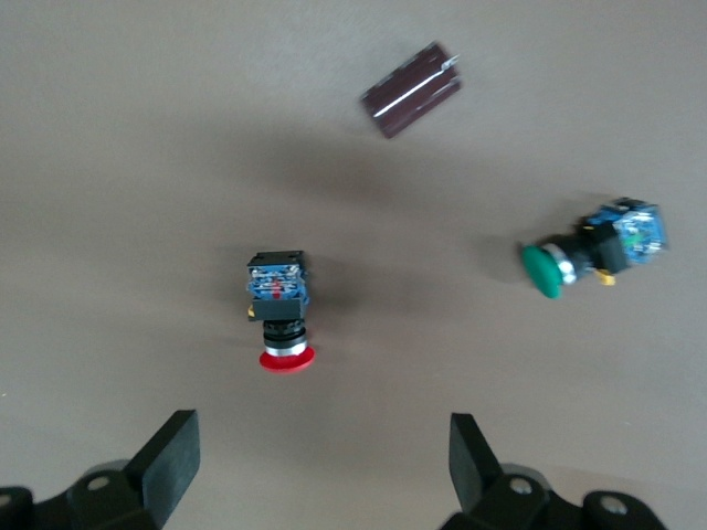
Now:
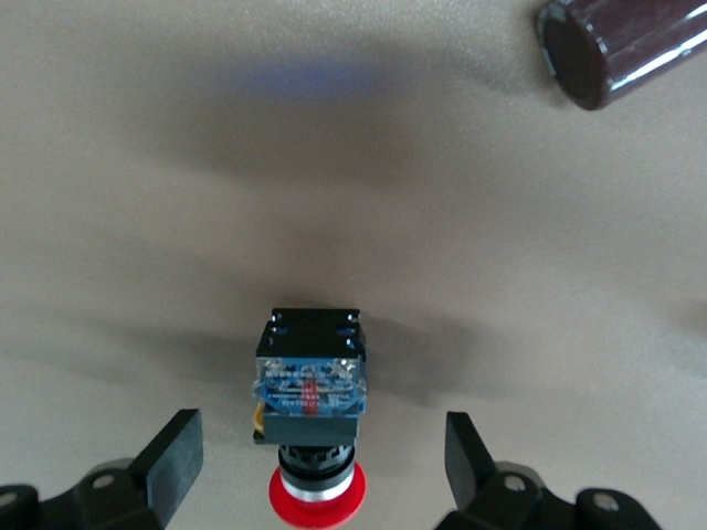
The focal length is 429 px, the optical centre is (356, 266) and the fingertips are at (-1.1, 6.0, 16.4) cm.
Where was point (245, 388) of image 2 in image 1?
[244, 303]
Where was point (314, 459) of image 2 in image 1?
[280, 328]
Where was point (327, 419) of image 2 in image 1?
[285, 300]
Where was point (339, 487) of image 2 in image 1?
[297, 348]
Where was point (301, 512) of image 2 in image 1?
[276, 364]
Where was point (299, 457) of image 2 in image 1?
[273, 328]
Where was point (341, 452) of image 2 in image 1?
[296, 326]
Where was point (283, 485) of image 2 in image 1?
[265, 350]
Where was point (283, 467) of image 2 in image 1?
[265, 338]
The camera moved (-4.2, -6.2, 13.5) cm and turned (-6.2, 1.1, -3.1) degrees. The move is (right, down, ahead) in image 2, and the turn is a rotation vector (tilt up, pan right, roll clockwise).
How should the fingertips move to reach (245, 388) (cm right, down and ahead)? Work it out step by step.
Match in image 1: (244, 303)
Lens distortion: small
Without the rotation = (244, 303) rotated by (6.2, -1.1, 3.1) degrees = (235, 250)
Disparity in y = 250 - 388 = -138 px
Pixels from centre = 250 - 266 = -16 px
Depth = (focal length * move down - pixels from centre * move ahead) / disparity = (429 * (-6.2) - (-16) * 13.5) / (-138) = (-2659.8 - (-216)) / (-138) = -2443.8 / (-138) = 17.7 cm
Right of the camera = (x - centre x) * depth / focal length = (245 - 356) * 17.7 / 429 = -4.6 cm
Down from the camera = (y - centre y) * depth / focal length = (388 - 266) * 17.7 / 429 = 5.0 cm
Offset = (right, down, depth) - fingertips = (-4.6, 5.0, 17.7) - (-1.1, 6.0, 16.4) = (-3.5, -1.0, 1.3) cm
Between the fingers? maybe
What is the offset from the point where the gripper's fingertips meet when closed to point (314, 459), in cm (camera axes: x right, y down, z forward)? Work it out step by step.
Match in image 1: (280, 328)
Lens distortion: small
Without the rotation = (280, 328) rotated by (6.2, -1.1, 3.1) degrees = (270, 277)
Disparity in y = 277 - 459 = -182 px
Pixels from centre = 277 - 266 = 11 px
Depth = (focal length * move down - pixels from centre * move ahead) / disparity = (429 * (-6.2) - 11 * 13.5) / (-182) = (-2659.8 - 148.5) / (-182) = -2808.3 / (-182) = 15.4 cm
Right of the camera = (x - centre x) * depth / focal length = (314 - 356) * 15.4 / 429 = -1.5 cm
Down from the camera = (y - centre y) * depth / focal length = (459 - 266) * 15.4 / 429 = 6.9 cm
Offset = (right, down, depth) - fingertips = (-1.5, 6.9, 15.4) - (-1.1, 6.0, 16.4) = (-0.4, 0.9, -1.0) cm
Between the fingers? yes
